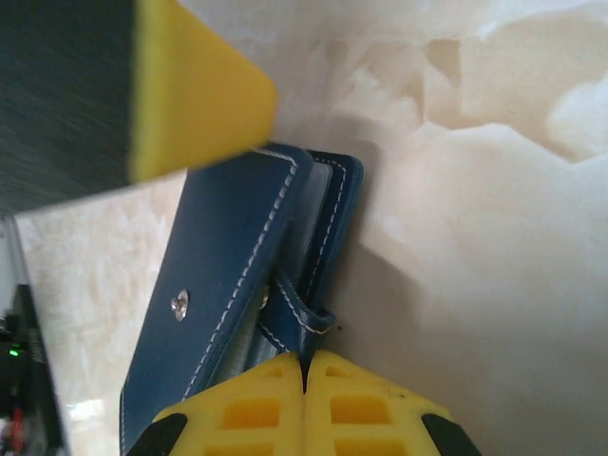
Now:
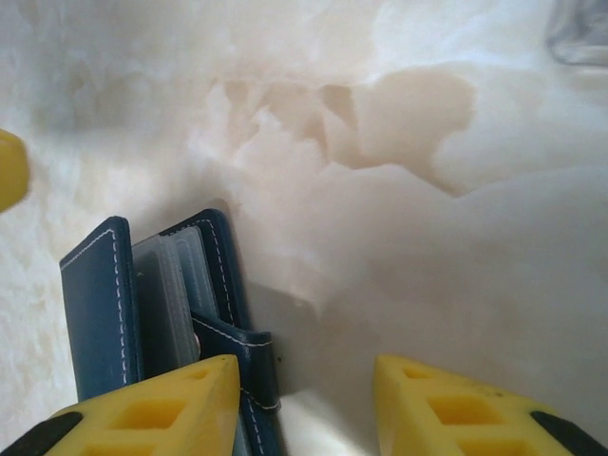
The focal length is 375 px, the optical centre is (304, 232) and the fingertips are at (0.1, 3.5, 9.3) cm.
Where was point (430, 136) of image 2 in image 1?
[551, 91]
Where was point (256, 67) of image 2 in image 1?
[359, 26]
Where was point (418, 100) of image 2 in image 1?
[540, 50]
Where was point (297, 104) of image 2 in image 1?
[398, 62]
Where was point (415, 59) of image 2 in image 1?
[544, 3]
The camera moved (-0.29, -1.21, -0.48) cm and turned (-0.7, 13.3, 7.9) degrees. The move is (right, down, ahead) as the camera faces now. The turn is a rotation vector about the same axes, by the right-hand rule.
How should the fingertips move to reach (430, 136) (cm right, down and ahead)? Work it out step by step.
Same point in image 1: (551, 91)
Lens distortion: small
Without the rotation = (551, 91) rotated by (0.7, -13.3, -7.9) degrees = (423, 77)
Parallax in y = 77 − 136 = -59 px
Pixels from centre = 77 − 232 = -155 px
Depth = (focal length × move down − pixels from centre × move ahead) / parallax = (375 × (-1.21) − (-155) × (-0.48)) / (-59) = (-453.75 − 74.4) / (-59) = -528.15 / (-59) = 9.0 cm
Right of the camera = (x − centre x) × depth / focal length = (430 − 304) × 9.0 / 375 = 3.0 cm
Down from the camera = (y − centre y) × depth / focal length = (136 − 232) × 9.0 / 375 = -2.3 cm
From the fingertips = (right, down, depth) − fingertips = (3.0, -2.3, 9.0) − (0.1, 3.5, 9.3) = (2.9, -5.8, -0.3) cm
Between the fingers? no
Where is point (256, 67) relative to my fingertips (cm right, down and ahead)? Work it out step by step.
Same point in image 1: (359, 26)
Lens distortion: small
Without the rotation = (359, 26) rotated by (0.7, -13.3, -7.9) degrees = (242, 20)
Parallax in y = 20 − 67 = -47 px
Pixels from centre = 20 − 232 = -212 px
Depth = (focal length × move down − pixels from centre × move ahead) / parallax = (375 × (-1.21) − (-212) × (-0.48)) / (-47) = (-453.75 − 101.76) / (-47) = -555.51 / (-47) = 11.8 cm
Right of the camera = (x − centre x) × depth / focal length = (256 − 304) × 11.8 / 375 = -1.5 cm
Down from the camera = (y − centre y) × depth / focal length = (67 − 232) × 11.8 / 375 = -5.2 cm
From the fingertips = (right, down, depth) − fingertips = (-1.5, -5.2, 11.8) − (0.1, 3.5, 9.3) = (-1.6, -8.7, 2.5) cm
Between the fingers? no
